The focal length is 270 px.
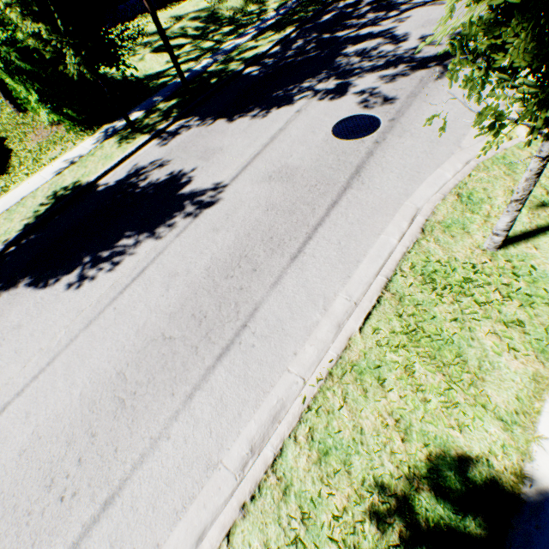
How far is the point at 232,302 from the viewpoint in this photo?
4.60m

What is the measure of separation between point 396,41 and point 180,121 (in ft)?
24.6

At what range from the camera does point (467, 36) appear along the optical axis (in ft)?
7.07

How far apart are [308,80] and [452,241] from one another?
7569 mm

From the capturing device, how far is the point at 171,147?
8.53 m

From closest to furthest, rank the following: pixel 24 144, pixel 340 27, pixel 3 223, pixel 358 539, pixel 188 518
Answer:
pixel 358 539 → pixel 188 518 → pixel 3 223 → pixel 340 27 → pixel 24 144

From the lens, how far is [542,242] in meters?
3.73

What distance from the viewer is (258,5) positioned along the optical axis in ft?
53.2

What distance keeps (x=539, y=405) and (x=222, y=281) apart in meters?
4.35

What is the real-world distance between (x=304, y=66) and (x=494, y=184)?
26.4 feet

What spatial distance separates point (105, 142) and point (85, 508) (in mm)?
10698

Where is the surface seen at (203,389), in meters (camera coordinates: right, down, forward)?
(-1.00, 1.62, 3.88)

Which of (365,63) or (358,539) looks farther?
(365,63)

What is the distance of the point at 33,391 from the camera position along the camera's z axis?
15.1 ft

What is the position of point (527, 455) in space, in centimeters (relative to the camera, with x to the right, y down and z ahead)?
(239, 171, 260)

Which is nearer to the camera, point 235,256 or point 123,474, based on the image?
point 123,474

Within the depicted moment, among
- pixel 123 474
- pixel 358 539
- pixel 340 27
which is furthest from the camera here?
pixel 340 27

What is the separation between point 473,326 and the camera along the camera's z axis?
10.9 feet

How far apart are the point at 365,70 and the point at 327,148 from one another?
3857mm

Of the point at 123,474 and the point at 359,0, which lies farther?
the point at 359,0

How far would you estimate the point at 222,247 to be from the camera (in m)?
5.41

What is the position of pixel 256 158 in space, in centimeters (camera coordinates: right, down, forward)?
(-44, -293, 693)

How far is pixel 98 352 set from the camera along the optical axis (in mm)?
4703
